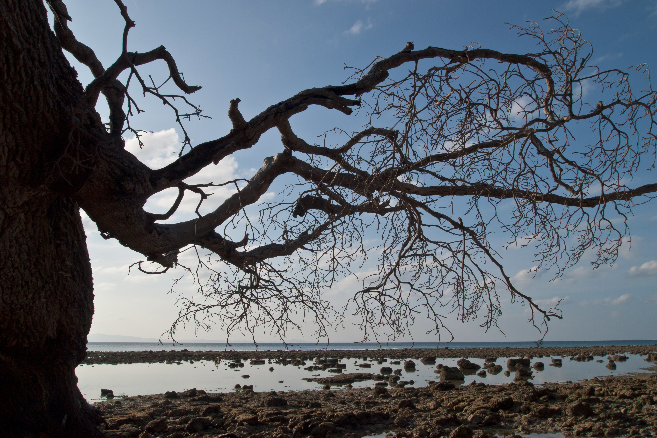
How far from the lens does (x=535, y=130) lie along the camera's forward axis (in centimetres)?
359

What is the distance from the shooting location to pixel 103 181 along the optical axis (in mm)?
3607

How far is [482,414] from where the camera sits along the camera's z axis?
15.4 ft

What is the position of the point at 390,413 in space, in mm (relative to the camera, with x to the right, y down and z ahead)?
(809, 2553, 5199)

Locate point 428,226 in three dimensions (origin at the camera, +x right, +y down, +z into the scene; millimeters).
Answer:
(1224, 92, 4836)

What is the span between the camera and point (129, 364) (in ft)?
59.4

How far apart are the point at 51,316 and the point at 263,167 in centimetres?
304

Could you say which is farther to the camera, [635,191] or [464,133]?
[635,191]

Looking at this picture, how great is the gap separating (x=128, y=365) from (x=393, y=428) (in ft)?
54.4

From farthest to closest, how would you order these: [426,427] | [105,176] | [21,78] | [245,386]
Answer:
[245,386]
[426,427]
[105,176]
[21,78]

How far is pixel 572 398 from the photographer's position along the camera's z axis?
5.29m

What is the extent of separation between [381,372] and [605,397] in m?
7.02

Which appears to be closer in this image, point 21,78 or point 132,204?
point 21,78

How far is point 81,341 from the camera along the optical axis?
3.90 m

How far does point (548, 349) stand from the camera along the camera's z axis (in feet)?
74.0

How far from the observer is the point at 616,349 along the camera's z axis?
76.7 feet

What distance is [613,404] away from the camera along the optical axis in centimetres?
497

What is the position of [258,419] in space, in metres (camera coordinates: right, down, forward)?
(-0.85, 2.44, 4.82)

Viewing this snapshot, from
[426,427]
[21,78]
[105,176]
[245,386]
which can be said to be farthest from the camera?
[245,386]

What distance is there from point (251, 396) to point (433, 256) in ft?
16.4

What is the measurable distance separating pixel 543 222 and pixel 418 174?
56.5 inches

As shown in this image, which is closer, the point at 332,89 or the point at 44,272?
the point at 44,272

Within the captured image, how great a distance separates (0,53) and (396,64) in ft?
11.4
